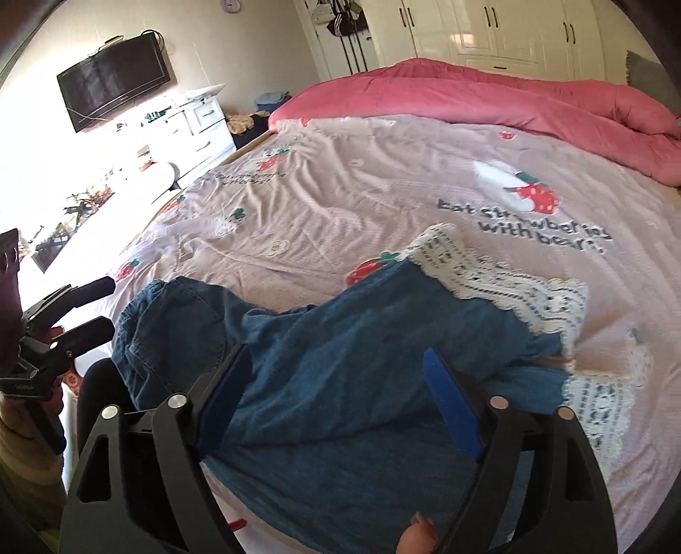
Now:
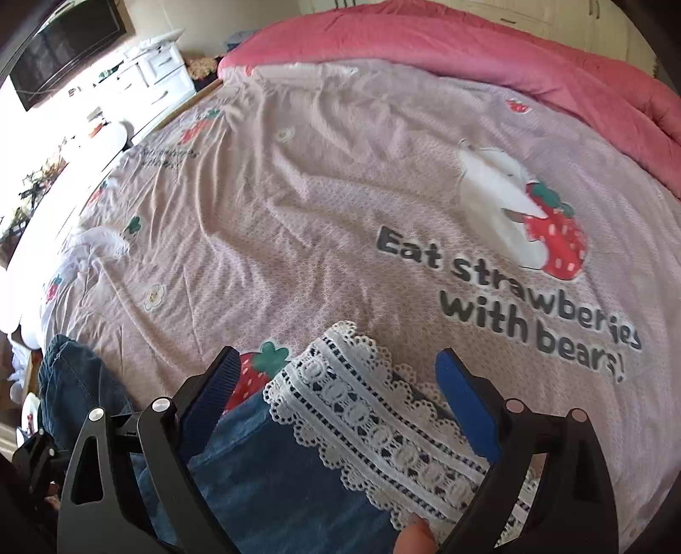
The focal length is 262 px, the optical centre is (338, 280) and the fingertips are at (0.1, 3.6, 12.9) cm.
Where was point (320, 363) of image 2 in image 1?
[430, 235]
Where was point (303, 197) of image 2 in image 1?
[385, 190]
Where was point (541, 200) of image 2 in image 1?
[526, 180]
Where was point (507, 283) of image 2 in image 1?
[513, 216]
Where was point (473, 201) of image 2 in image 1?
[486, 185]
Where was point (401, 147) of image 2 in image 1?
[438, 164]
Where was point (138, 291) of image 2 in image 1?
[255, 249]
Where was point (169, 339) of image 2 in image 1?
[298, 266]
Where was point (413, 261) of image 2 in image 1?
[459, 211]
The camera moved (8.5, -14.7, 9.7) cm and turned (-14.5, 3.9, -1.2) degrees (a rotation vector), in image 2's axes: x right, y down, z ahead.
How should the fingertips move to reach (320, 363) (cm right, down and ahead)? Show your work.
Same point in image 1: (430, 235)
Lens distortion: small
With the camera's turn undone = (430, 235) rotated by (14.5, -3.9, 1.2) degrees = (418, 166)
Disparity in y = 166 − 363 = -197 px
Pixels from centre = 166 − 280 = -114 px
Depth = (focal length × move down − pixels from centre × move ahead) / disparity = (262 × (-14.7) − (-114) × 9.7) / (-197) = (-3851.4 − (-1105.8)) / (-197) = -2745.6 / (-197) = 13.9 cm
Right of the camera ≈ -1.0 cm
Down from the camera ≈ 4.6 cm
Offset = (right, down, depth) − fingertips = (-1.0, 4.6, 13.9) − (0.1, 3.6, 12.9) = (-1.1, 1.0, 1.0) cm
Between the fingers? maybe
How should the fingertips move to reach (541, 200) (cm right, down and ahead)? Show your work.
Same point in image 1: (526, 180)
Lens distortion: too large to triangulate
Depth ≈ 17.7 cm
Right of the camera ≈ 18.5 cm
Down from the camera ≈ -7.3 cm
Offset = (right, down, depth) − fingertips = (18.5, -7.3, 17.7) − (0.1, 3.6, 12.9) = (18.4, -10.9, 4.8) cm
Between the fingers? no
